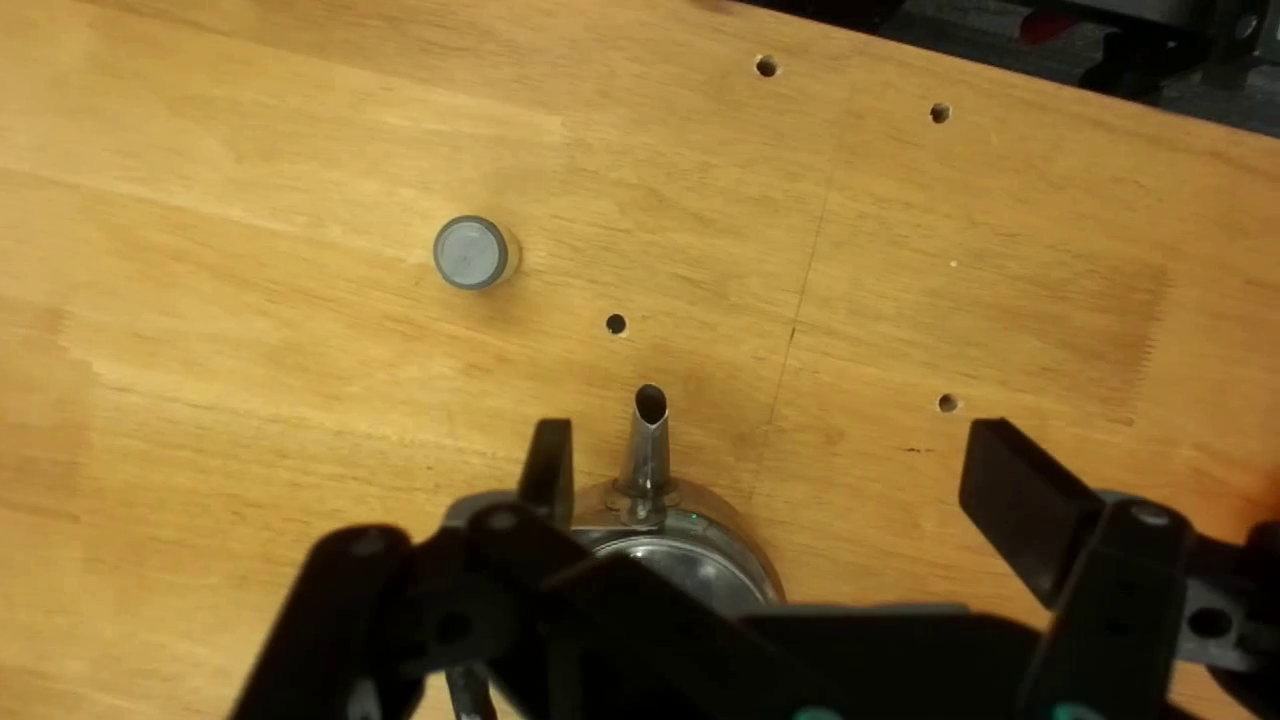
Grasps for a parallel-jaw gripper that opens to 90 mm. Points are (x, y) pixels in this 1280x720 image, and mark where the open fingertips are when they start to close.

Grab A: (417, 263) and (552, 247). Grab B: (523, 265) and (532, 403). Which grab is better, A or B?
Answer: A

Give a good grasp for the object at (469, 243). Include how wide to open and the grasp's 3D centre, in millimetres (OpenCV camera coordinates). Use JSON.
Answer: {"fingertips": [[428, 257], [542, 257]], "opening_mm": 47, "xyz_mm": [-66, -45, 307]}

